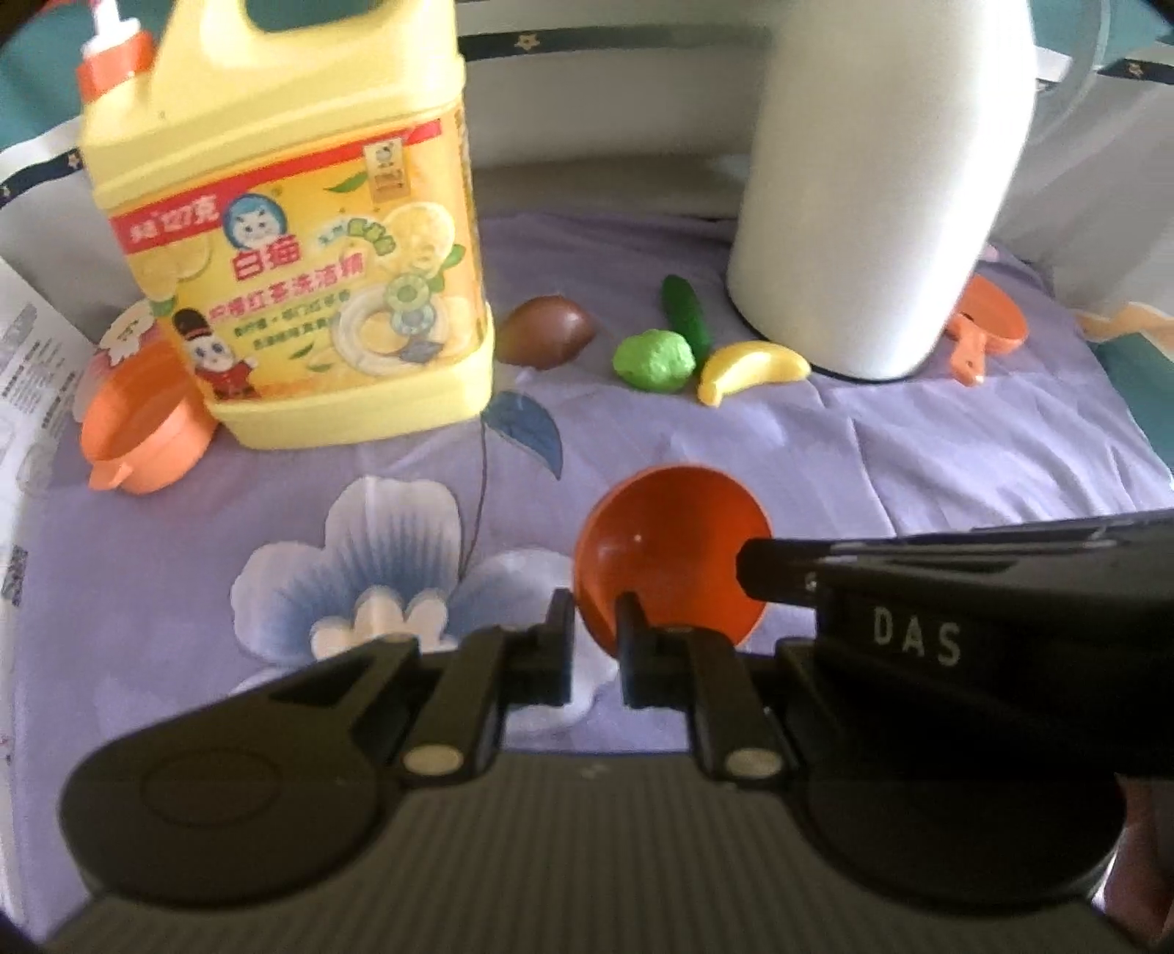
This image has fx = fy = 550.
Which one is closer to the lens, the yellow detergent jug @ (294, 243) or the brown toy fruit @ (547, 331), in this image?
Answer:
The yellow detergent jug.
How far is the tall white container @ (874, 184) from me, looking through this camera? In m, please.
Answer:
0.204 m.
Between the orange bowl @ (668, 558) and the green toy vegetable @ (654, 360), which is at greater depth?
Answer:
The green toy vegetable.
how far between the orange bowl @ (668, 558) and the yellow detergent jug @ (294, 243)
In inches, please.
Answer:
6.5 in.
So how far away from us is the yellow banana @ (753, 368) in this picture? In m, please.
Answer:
0.266 m.
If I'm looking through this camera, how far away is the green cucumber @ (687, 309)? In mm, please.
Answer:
296 mm.
